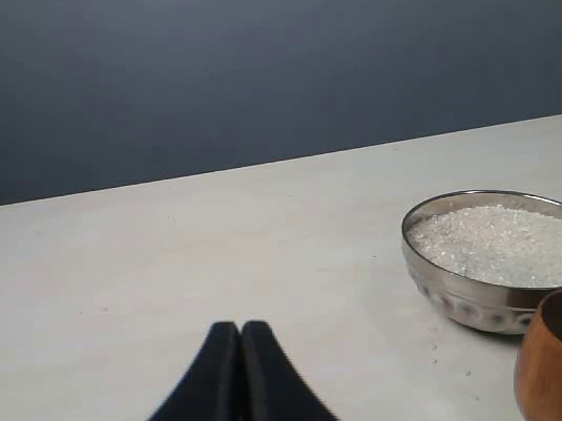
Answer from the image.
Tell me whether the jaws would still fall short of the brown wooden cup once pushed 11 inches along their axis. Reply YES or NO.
NO
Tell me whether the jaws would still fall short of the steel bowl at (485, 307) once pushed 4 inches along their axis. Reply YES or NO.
YES
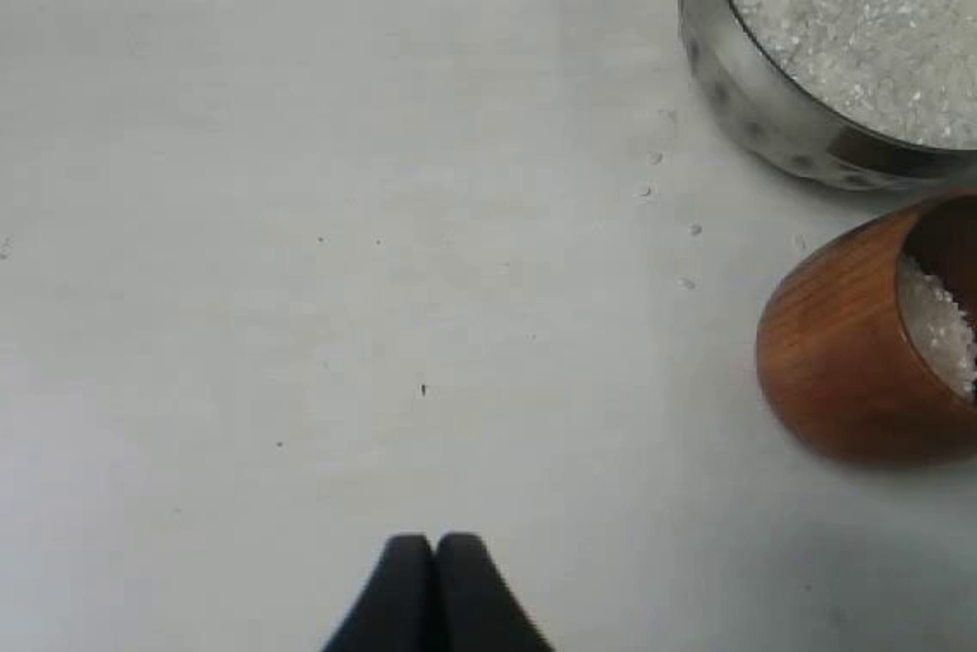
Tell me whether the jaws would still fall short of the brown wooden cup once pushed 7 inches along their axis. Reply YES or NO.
NO
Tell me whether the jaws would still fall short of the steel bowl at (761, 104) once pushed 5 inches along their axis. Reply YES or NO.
YES
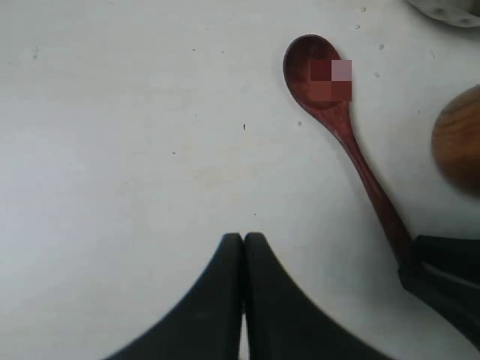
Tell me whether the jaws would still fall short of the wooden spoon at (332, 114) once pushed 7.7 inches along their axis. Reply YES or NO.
NO
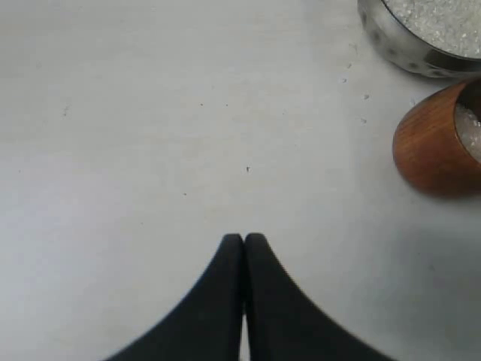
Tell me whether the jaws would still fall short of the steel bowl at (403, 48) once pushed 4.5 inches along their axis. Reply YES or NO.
YES
